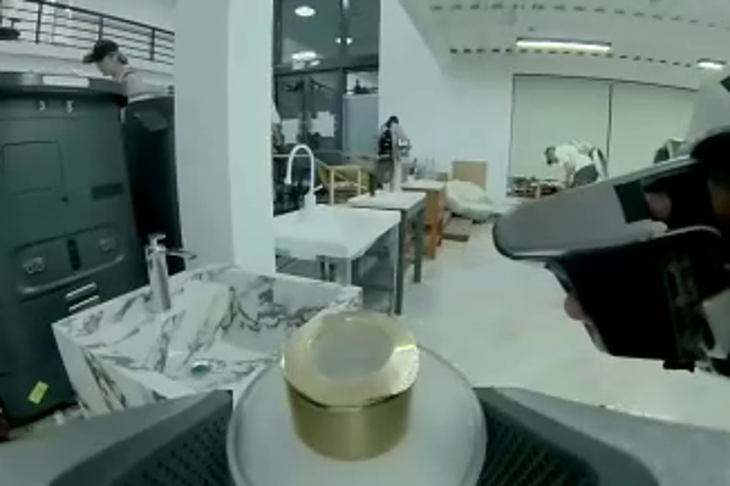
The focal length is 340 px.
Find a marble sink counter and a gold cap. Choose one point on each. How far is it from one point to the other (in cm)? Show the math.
Marble sink counter: pixel (195, 334), depth ≈ 73.8 cm
Gold cap: pixel (352, 384), depth ≈ 6.5 cm
Difference across the image ≈ 44.1 cm
Depth difference = 73.8 - 6.5 = 67.3 cm
Distance = sqrt(difference across the image^2 + depth difference^2) = sqrt(44.1^2 + 67.3^2) = 80.5 cm
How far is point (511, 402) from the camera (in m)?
0.070
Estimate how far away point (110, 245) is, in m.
0.904
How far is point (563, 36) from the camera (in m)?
4.066
